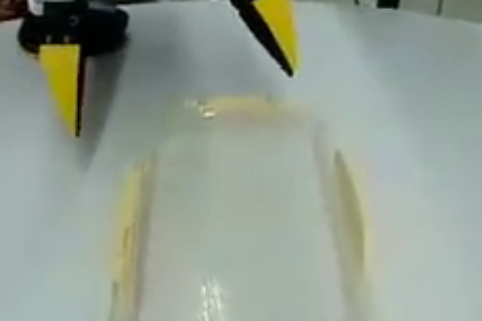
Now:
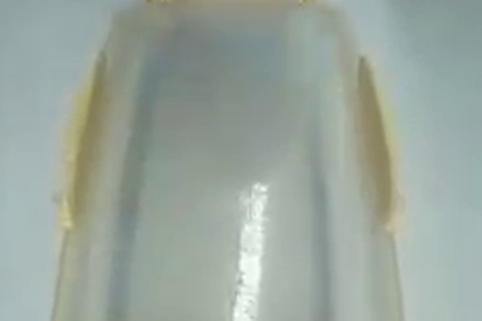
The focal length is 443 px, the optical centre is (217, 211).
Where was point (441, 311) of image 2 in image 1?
out of view
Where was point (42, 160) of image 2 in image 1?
[5, 242]
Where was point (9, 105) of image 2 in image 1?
out of view
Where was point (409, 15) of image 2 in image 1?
[390, 62]
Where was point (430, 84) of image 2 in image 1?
[426, 124]
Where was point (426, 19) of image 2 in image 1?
[407, 64]
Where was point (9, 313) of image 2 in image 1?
out of view
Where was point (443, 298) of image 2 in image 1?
out of view
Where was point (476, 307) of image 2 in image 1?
out of view
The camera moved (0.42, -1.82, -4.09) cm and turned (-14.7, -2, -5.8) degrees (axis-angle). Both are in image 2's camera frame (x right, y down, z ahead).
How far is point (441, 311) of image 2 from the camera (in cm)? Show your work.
Match in image 1: out of view, so can't triangulate
Depth: about 21.7 cm
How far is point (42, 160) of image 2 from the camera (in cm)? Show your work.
Match in image 1: (5, 242)
Lens distortion: too large to triangulate
Depth: about 25.0 cm
